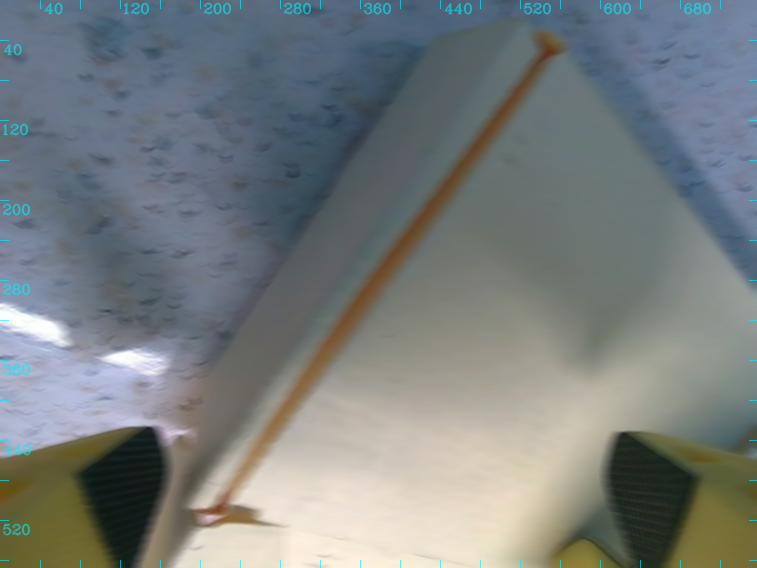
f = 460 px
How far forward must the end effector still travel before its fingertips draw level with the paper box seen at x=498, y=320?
About 1.1 centimetres
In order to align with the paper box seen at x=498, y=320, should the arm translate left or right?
Right
